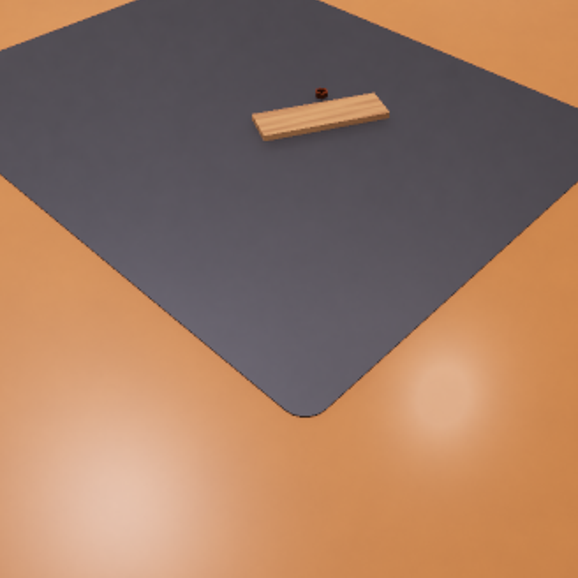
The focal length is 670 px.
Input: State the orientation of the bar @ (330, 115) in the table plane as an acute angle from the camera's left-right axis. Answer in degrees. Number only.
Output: 19
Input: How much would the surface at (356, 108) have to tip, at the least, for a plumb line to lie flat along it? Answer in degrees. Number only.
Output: 89
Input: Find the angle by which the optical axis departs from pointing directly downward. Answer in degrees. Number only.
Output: 44
